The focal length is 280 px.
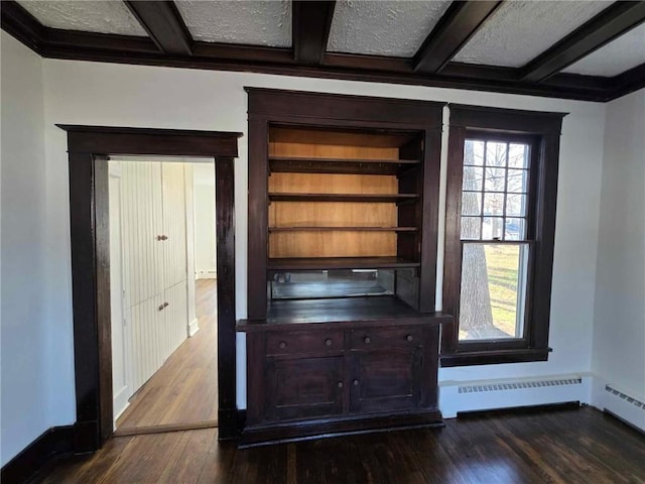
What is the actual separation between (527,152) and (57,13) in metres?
3.50

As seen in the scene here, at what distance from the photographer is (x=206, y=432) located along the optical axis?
2156mm

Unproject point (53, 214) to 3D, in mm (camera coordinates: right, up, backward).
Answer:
(-1815, 187, -1910)

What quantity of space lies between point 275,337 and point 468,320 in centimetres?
167

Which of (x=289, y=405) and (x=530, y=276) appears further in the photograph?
(x=530, y=276)

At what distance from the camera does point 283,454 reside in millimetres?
1929

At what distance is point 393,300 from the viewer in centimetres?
255

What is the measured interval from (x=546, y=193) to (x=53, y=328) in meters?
3.93

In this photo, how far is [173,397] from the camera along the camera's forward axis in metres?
2.60

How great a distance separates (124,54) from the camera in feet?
6.20

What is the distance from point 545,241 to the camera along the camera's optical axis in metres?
2.46

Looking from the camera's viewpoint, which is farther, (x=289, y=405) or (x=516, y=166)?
(x=516, y=166)

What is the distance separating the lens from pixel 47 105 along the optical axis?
1871mm

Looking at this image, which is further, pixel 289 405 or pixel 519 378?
pixel 519 378

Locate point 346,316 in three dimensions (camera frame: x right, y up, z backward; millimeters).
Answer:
(179, -561, -2139)

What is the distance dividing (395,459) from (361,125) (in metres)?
2.35

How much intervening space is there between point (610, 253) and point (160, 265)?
4327 mm

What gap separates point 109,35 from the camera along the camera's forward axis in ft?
5.95

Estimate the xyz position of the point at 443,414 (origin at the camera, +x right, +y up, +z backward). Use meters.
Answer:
(0.99, -1.41, -2.30)

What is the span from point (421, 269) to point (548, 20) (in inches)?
67.7

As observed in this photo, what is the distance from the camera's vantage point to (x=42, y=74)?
1.85m
